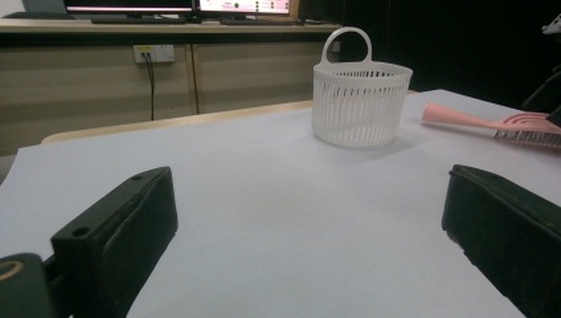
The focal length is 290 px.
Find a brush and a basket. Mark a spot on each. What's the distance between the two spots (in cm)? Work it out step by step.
Brush: pixel (524, 129), depth ≈ 38.6 cm
Basket: pixel (359, 88), depth ≈ 33.4 cm
Gap in the image plane ≈ 24.2 cm
Depth gap = 38.6 − 33.4 = 5.2 cm
Straight-line distance = √(gap in the image plane² + depth gap²) = √(24.2² + 5.2²) = 24.8 cm
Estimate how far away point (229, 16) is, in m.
1.71
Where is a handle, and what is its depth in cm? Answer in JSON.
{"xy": [349, 29], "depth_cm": 38.4}
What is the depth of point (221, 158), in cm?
34.2
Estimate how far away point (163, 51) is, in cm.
130.1
